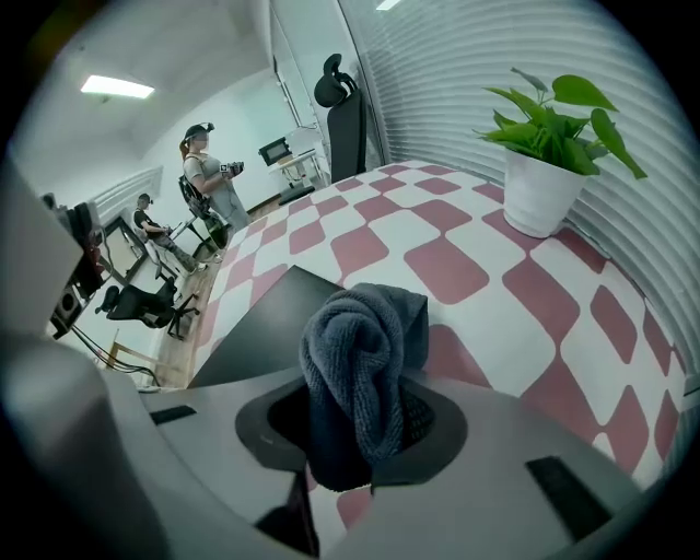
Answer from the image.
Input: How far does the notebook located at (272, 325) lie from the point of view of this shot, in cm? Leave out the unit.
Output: 15.5
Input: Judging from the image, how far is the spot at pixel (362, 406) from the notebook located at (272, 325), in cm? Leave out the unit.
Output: 12.4
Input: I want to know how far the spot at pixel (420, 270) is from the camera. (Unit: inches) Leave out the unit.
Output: 6.4
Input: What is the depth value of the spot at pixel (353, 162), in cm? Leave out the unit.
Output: 53.6
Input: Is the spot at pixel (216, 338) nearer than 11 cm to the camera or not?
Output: no
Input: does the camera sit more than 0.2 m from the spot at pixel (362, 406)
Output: no
